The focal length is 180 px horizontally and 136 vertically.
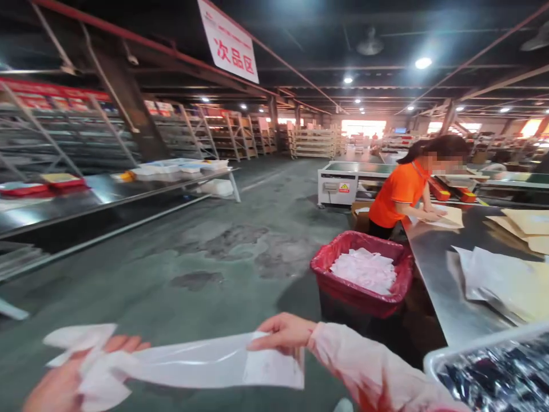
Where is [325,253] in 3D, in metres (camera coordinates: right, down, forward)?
(0.268, 0.340, 0.938)

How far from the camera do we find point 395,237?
1511 millimetres

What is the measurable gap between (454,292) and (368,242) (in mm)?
546

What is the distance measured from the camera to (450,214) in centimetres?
93.0

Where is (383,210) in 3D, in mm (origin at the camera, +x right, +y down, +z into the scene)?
(697, 39, 1041)

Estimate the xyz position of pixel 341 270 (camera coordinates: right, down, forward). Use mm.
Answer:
(371, 492, 969)

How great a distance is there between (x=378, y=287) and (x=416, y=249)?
0.326 m

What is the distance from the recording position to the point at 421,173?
2.688 feet

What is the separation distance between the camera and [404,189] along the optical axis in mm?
838

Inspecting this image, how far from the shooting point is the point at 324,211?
268.7cm

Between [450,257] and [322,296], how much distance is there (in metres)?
0.793

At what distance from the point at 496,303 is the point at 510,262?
0.264 m

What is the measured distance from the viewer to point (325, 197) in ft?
8.659

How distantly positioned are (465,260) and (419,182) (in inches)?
22.19

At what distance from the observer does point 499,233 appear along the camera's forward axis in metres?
0.807

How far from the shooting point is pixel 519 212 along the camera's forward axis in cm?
72.8

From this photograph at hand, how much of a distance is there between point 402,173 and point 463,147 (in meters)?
0.307

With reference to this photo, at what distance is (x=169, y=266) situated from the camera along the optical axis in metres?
2.036
